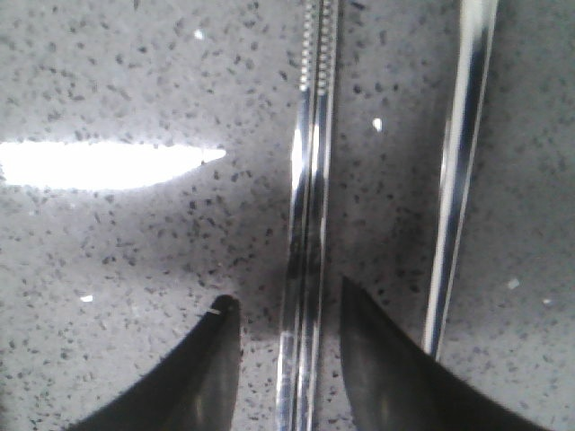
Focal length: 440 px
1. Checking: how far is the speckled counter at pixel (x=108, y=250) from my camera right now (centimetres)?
That's 12.6 centimetres.
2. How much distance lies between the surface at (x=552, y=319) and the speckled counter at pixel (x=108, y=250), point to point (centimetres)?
Just about 13.4 centimetres.
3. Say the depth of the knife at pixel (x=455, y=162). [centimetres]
11.9 centimetres or so.
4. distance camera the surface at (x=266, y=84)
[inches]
About 4.4 inches.
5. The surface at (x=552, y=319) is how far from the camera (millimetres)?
I'd estimate 136 millimetres.
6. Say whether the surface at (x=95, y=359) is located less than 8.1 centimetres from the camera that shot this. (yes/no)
No.
